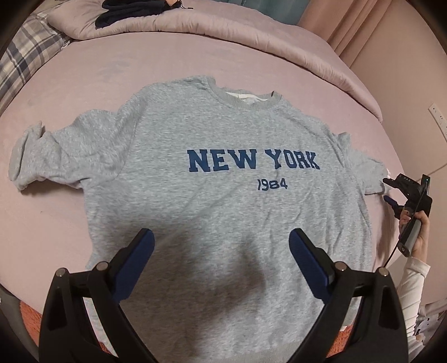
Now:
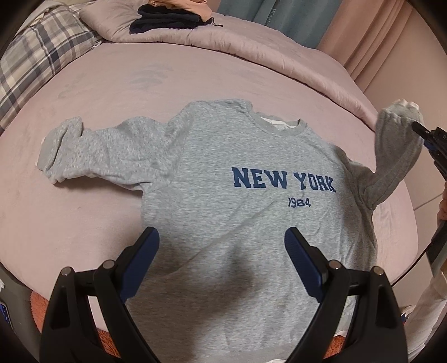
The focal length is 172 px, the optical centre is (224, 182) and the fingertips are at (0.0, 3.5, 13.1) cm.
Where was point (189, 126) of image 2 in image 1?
[141, 111]
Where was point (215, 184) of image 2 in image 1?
[167, 171]
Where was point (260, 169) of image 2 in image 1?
[222, 149]
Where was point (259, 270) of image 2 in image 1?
[220, 271]
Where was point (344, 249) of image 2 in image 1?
[331, 237]
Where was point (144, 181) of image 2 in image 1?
[84, 178]
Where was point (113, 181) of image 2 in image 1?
[59, 182]
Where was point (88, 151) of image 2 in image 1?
[40, 155]
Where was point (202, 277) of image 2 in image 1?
[153, 279]
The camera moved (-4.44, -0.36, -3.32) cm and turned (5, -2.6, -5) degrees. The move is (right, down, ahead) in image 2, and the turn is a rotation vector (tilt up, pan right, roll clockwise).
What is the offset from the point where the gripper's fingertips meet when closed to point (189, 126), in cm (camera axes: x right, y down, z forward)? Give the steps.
Same point in image 1: (141, 111)
Lens distortion: too large to triangulate
Depth by eye: about 25.4 cm
Right of the camera: about -5.4 cm
Down from the camera: about -8.7 cm
From the fingertips = (right, down, depth) - fingertips = (-5.4, -8.7, 25.4) - (0.0, 3.5, 13.1) = (-5.4, -12.2, 12.3) cm
Between the fingers? no
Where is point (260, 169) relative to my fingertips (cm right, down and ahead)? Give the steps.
Same point in image 1: (222, 149)
Lens distortion: small
Corrected for the turn = (222, 149) rotated by (-5, 2.6, 5) degrees = (232, 165)
Shift in x = 232 - 260 = -28 px
Pixels from centre = 232 - 224 = 8 px
Depth = (focal length * move right - pixels from centre * move ahead) / shift = (172 * (-4.44) - 8 * (-3.32)) / (-28) = (-763.68 - (-26.56)) / (-28) = -737.12 / (-28) = 26.3 cm
Right of the camera = (x - centre x) * depth / focal length = (260 - 224) * 26.3 / 172 = 5.5 cm
Down from the camera = (y - centre y) * depth / focal length = (169 - 182) * 26.3 / 172 = -2.0 cm
From the fingertips = (right, down, depth) - fingertips = (5.5, -2.0, 26.3) - (0.0, 3.5, 13.1) = (5.5, -5.5, 13.2) cm
Between the fingers? no
